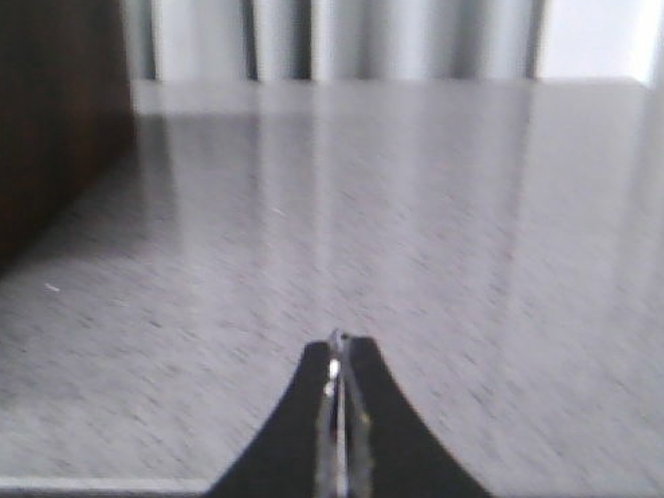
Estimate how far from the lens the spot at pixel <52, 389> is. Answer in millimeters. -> 267 millimeters
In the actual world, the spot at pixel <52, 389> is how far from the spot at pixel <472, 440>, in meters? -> 0.163 meters
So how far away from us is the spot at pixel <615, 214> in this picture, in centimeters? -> 41.1 centimeters
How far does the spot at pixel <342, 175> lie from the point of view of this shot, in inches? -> 18.9 inches
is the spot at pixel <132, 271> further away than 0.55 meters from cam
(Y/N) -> N
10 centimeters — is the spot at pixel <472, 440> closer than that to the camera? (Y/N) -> N
